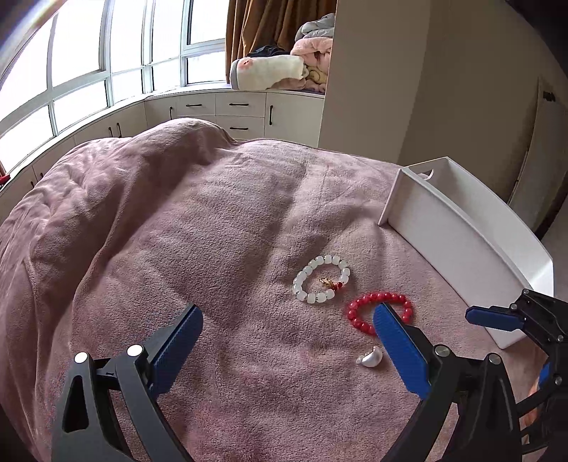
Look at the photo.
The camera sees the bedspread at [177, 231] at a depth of 0.236 m.
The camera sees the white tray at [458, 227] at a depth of 0.196 m.
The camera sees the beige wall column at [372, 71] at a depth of 0.616 m.
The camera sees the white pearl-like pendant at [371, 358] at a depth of 0.175 m.
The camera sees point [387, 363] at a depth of 0.175 m.
